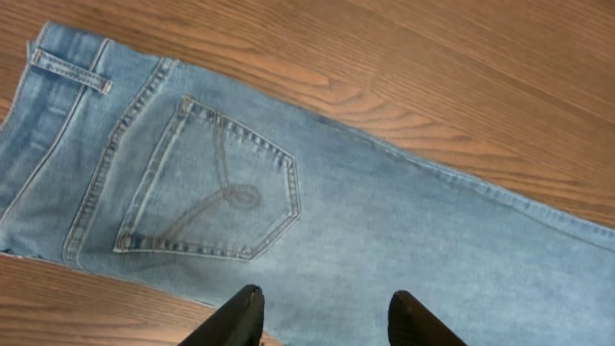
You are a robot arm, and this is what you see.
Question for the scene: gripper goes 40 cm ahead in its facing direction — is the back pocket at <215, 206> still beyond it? nope
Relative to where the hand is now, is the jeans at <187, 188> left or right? left
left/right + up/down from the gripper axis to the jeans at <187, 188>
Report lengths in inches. left by 5.3 in, down by 2.8 in
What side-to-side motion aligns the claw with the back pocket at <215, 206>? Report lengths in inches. left by 4.3 in
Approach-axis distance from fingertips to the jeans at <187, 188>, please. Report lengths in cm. 21.3 cm
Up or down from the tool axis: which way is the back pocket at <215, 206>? down
